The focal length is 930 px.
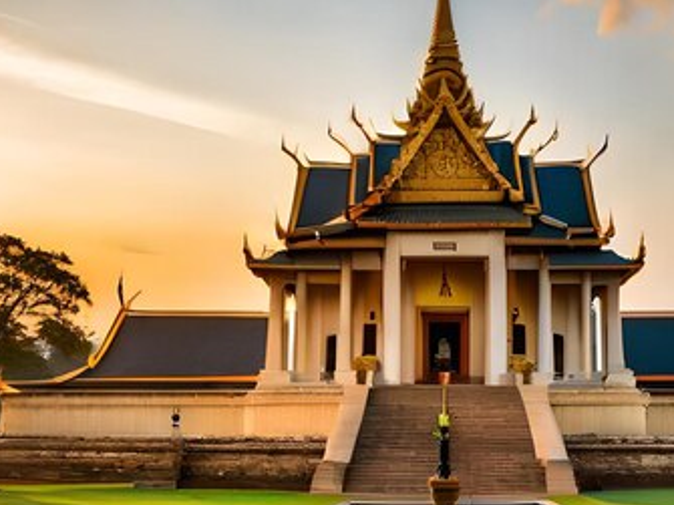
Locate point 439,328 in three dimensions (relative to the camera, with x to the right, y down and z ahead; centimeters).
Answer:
(307, 228, 2764)

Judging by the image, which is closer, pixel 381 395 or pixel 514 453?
pixel 514 453

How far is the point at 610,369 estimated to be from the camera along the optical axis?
25.2m

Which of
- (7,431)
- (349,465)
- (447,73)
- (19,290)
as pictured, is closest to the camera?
(349,465)

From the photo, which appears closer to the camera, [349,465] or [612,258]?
[349,465]

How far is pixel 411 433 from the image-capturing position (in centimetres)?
1921

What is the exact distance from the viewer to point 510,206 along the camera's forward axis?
25977 millimetres

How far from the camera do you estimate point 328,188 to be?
3066cm

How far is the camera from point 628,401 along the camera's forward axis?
2192cm

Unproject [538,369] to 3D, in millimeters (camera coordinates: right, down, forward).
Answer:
(5690, 3301, 25845)

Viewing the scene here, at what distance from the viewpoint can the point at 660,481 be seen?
18599mm

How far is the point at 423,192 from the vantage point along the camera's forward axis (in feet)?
87.1

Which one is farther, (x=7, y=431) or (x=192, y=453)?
(x=7, y=431)

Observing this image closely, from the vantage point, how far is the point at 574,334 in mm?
27651

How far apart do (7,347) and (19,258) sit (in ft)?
6.51

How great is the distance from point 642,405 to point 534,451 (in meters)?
5.38

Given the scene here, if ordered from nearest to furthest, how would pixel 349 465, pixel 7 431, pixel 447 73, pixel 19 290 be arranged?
pixel 349 465
pixel 19 290
pixel 7 431
pixel 447 73

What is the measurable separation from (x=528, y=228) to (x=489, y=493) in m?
10.1

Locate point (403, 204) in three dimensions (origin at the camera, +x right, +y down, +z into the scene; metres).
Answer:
(1.90, -1.37, 26.48)

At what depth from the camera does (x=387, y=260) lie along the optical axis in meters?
25.2

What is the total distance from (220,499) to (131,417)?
28.8 feet

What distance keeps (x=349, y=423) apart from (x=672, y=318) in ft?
52.1

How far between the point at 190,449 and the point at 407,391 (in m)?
5.19
